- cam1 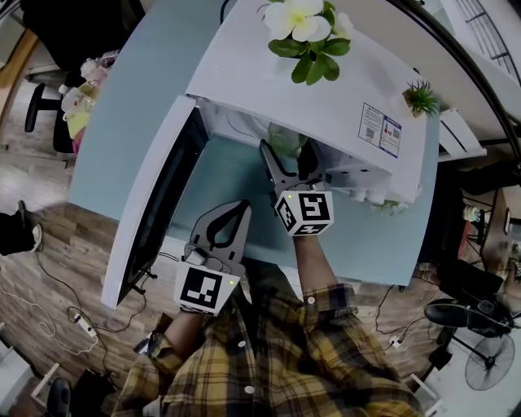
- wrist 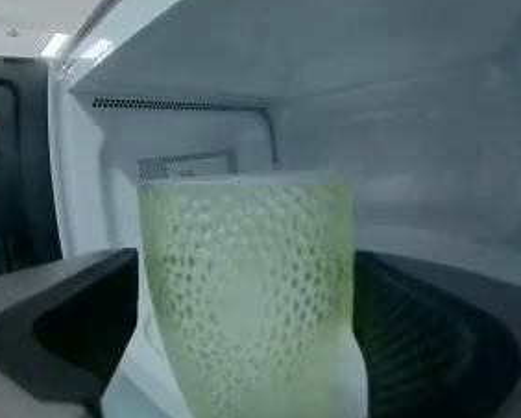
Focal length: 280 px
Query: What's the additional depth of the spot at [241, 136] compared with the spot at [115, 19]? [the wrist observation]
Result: 8.8in
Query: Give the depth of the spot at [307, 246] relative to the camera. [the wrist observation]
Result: 2.9in
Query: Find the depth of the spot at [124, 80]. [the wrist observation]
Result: 6.5in
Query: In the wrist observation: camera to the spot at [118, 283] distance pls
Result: 3.1in
